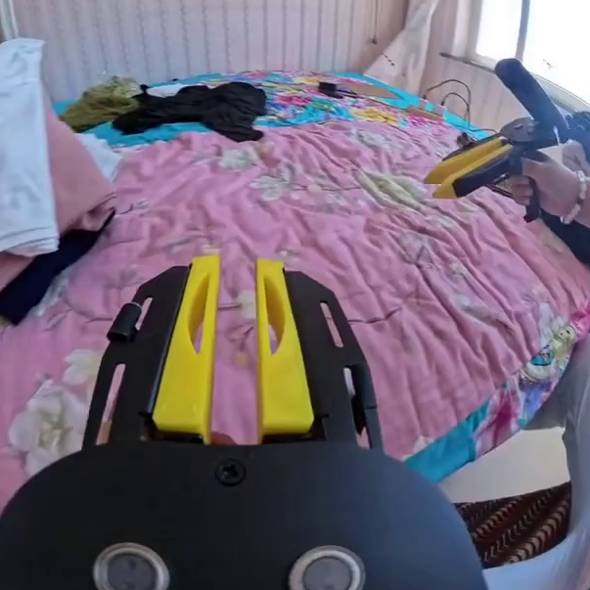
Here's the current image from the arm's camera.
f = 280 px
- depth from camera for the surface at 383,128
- 982 millimeters or so.
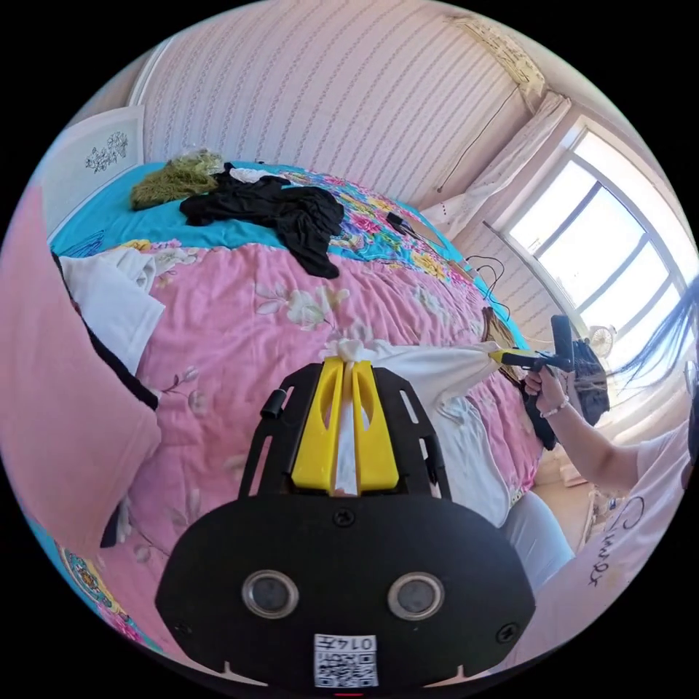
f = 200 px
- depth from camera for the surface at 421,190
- 1668 millimeters or so.
